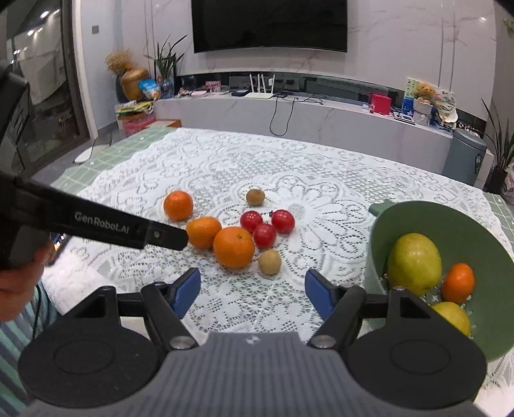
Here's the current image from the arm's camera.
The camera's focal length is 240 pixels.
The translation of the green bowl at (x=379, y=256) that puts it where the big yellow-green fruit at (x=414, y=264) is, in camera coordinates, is 2.6 cm to the right, 0.4 cm down and 3.1 cm back.
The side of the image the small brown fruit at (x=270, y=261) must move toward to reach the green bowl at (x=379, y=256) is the right.
